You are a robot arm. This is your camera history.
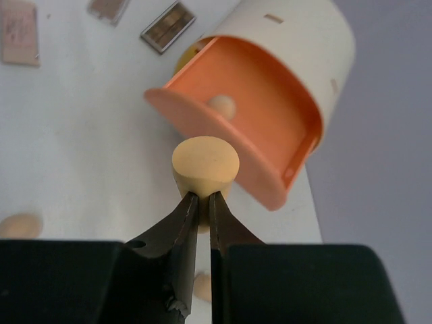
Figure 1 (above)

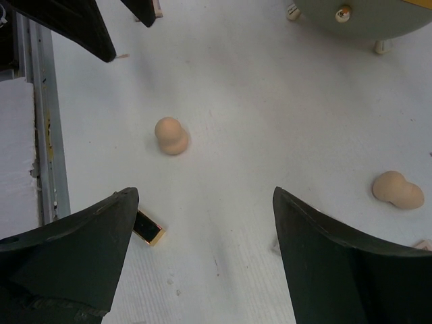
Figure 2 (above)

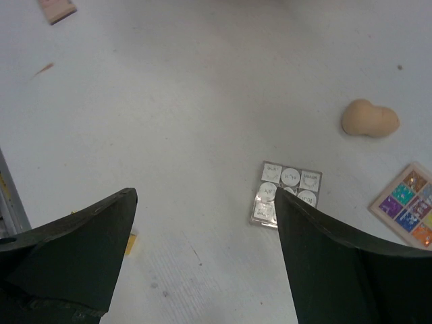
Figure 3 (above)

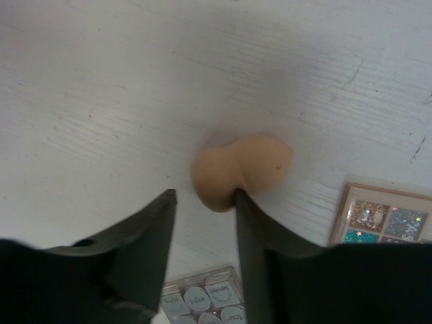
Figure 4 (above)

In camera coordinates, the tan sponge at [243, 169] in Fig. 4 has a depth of 13.4 centimetres.
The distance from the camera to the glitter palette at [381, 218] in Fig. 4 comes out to 15.0 centimetres.
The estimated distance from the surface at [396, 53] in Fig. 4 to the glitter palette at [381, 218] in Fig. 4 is 8.9 centimetres.
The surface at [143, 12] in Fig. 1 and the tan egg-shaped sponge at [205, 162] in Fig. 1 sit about 49.2 centimetres from each other.
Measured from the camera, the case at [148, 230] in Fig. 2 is 29.9 centimetres away.
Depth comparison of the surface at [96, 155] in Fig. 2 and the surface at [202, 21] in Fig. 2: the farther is the surface at [202, 21] in Fig. 2.
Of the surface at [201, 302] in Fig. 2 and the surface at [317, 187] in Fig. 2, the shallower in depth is the surface at [201, 302] in Fig. 2.
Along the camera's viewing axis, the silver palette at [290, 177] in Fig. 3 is 27.4 centimetres out.
